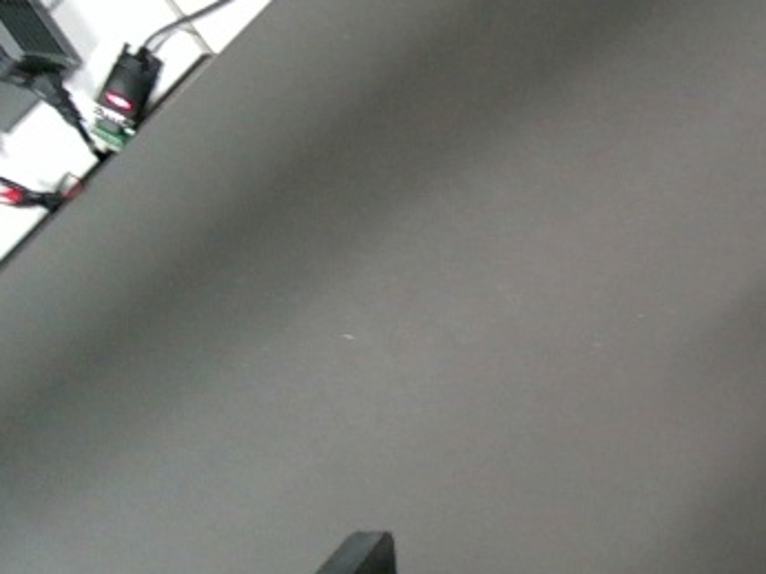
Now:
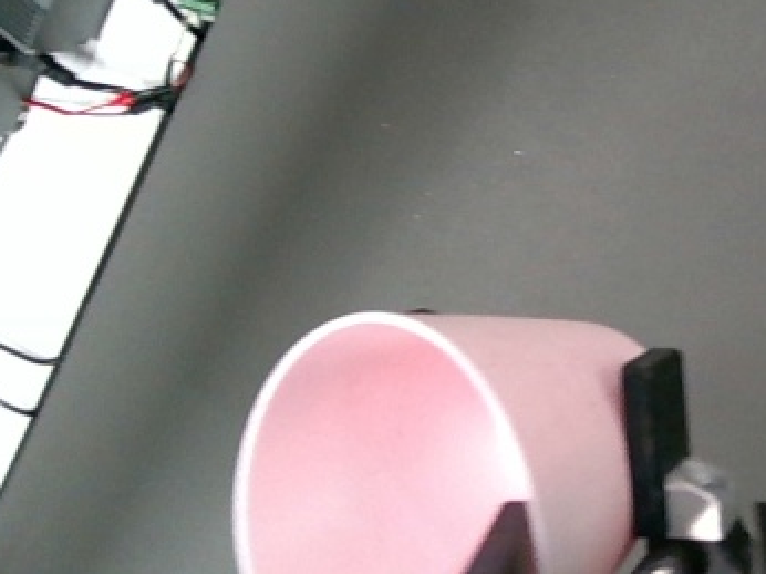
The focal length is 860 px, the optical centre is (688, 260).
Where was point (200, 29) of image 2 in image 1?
[103, 154]
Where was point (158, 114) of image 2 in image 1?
[41, 212]
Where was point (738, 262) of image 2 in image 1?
[513, 479]
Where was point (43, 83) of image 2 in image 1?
out of view
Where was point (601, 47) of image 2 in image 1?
[440, 270]
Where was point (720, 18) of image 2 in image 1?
[543, 276]
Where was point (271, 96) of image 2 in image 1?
[148, 227]
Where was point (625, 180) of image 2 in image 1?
[434, 384]
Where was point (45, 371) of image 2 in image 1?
out of view
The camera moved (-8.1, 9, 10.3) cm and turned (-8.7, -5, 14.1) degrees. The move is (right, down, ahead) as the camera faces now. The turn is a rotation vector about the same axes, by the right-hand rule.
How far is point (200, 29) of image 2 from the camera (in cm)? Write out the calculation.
Same point in image 1: (103, 154)
Lens distortion: too large to triangulate
Estimated depth ~ 63.8 cm
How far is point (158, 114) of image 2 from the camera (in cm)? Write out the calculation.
Same point in image 1: (41, 212)
Lens distortion: too large to triangulate
Estimated depth ~ 66.7 cm
